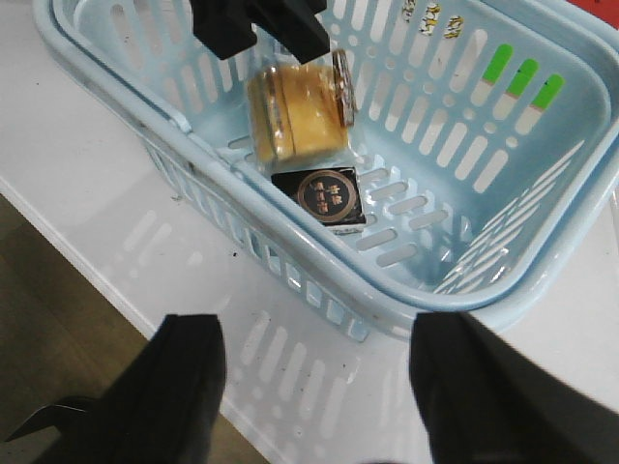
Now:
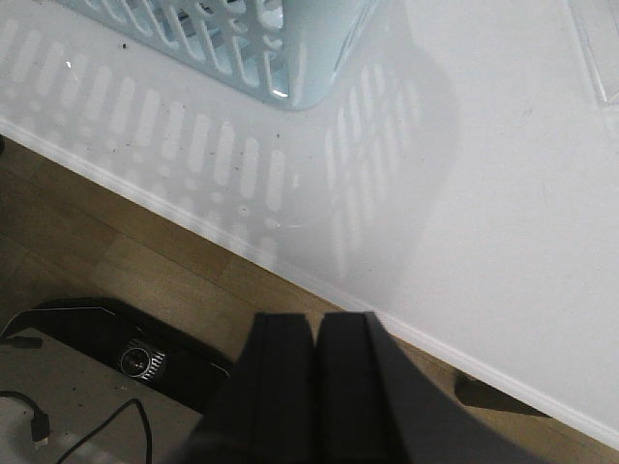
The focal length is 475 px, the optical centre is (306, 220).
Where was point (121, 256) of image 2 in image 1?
hidden
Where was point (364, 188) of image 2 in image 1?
[412, 438]
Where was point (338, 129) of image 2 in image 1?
[398, 371]
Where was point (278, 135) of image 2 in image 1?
[343, 364]
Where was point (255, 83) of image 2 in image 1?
[336, 320]
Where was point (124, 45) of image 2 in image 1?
[234, 254]
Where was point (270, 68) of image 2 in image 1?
[353, 323]
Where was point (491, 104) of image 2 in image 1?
hidden
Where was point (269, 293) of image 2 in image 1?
hidden
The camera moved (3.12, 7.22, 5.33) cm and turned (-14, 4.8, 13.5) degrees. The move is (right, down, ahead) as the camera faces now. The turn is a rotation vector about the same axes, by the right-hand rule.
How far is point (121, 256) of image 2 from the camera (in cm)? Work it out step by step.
Same point in image 1: hidden, so can't triangulate
Depth by eye ≈ 110.6 cm
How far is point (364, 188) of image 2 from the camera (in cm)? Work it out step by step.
Same point in image 1: (412, 438)
Lens distortion: small
With the camera's turn undone = (412, 438) rotated by (14, -4.8, -13.5) degrees = (396, 285)
Shift in y = 285 - 188 = 97 px
Pixels from centre = 285 - 220 = 65 px
Depth = (focal length * move down - pixels from centre * move ahead) / shift = (475 * 7.22 - 65 * 5.33) / 97 = (3429.5 - 346.45) / 97 = 3083.05 / 97 = 31.8 cm
